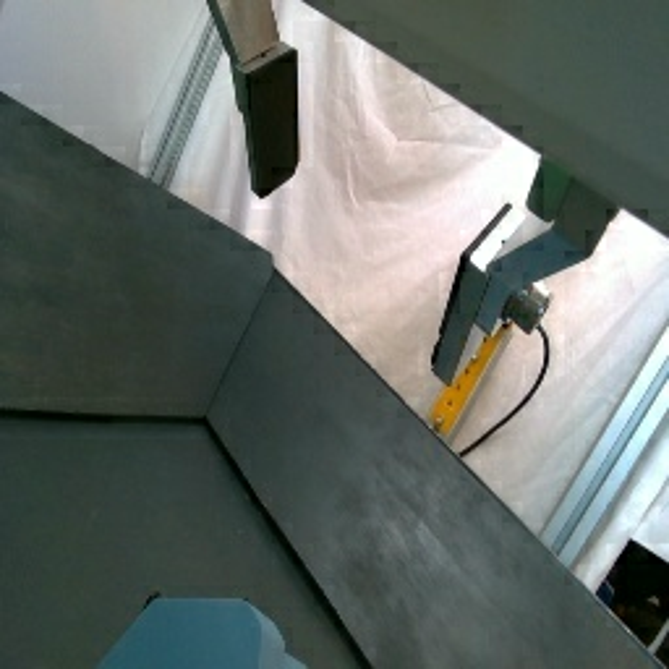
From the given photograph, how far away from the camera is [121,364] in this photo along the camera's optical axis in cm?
41.9

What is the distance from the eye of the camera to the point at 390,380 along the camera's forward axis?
61.6 centimetres

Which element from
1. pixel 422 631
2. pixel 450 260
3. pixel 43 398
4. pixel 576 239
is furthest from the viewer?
pixel 450 260

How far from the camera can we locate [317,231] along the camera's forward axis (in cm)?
76.8

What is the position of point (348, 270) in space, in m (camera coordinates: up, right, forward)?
(0.088, 0.039, 0.719)

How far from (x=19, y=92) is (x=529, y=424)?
0.956 metres

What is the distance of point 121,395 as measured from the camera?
1.362 feet

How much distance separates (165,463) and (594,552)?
1.580 feet

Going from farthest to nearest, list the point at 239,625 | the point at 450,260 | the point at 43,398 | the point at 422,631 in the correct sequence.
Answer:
the point at 450,260 > the point at 422,631 > the point at 43,398 > the point at 239,625

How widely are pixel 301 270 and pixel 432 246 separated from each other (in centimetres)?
24.9

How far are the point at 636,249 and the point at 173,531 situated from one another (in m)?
0.590

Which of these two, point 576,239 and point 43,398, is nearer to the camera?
point 576,239

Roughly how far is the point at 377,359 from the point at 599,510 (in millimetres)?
314

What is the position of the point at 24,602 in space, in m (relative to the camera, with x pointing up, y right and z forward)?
(-0.121, -0.183, 0.246)

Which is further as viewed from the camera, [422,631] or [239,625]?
[422,631]

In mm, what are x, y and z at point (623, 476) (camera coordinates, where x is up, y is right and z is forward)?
(-118, 334, 456)

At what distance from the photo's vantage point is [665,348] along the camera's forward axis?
0.474 m

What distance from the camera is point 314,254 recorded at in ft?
2.500

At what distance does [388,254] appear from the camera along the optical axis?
683 mm

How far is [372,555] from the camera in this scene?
1.391 feet

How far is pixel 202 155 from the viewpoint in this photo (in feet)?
3.043

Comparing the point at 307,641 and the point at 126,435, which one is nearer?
the point at 307,641

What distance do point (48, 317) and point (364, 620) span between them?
14.18 inches
